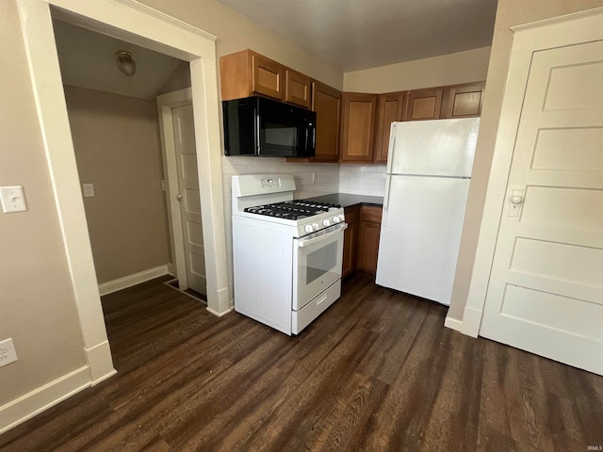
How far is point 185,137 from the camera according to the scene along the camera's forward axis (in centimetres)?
266

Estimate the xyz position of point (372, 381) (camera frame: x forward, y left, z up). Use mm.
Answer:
(1694, -451, -990)

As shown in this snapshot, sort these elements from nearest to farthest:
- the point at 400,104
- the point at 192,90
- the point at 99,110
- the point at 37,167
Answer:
the point at 37,167 → the point at 192,90 → the point at 99,110 → the point at 400,104

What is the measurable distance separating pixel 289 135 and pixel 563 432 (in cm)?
249

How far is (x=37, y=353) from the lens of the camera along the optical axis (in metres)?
1.43

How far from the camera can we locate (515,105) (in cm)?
177

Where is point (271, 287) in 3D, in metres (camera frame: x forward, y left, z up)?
(2.12, 0.24, -0.49)

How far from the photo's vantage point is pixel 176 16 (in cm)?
174

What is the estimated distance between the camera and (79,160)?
2455 millimetres

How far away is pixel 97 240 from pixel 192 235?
35.2 inches

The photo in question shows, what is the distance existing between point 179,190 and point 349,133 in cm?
203

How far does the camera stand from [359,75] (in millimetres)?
3469

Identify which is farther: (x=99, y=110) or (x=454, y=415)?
(x=99, y=110)

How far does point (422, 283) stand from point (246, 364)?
1.80 metres

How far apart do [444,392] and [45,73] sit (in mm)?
2733

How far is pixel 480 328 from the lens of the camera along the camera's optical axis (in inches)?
83.7

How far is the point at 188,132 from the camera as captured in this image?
2605 mm

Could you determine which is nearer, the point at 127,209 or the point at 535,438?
the point at 535,438

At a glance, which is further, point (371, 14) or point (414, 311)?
point (414, 311)

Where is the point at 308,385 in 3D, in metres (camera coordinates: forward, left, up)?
(1.66, -0.04, -0.99)

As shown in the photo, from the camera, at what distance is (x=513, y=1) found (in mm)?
1691

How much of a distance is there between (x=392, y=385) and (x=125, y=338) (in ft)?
6.47

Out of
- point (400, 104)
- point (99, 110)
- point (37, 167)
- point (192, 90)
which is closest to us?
point (37, 167)
